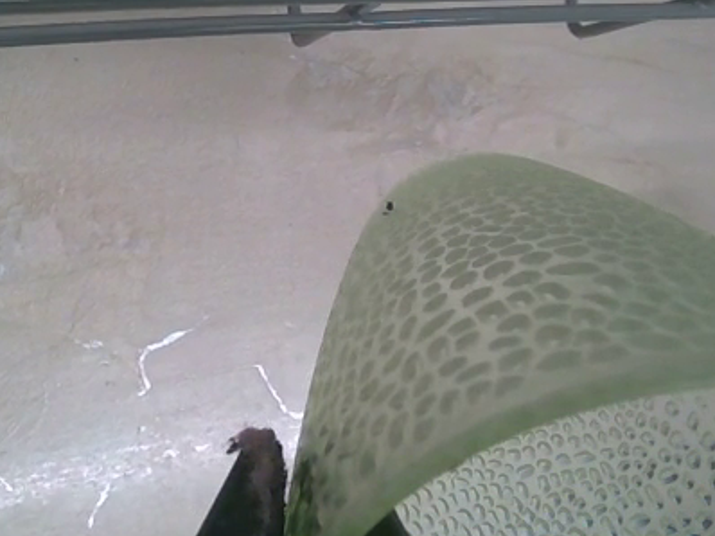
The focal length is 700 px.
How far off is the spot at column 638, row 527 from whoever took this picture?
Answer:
12.4 cm
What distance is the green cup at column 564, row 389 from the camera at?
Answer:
6.5 cm
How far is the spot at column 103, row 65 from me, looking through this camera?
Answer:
24.6 cm
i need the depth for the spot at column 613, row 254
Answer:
8.4 cm
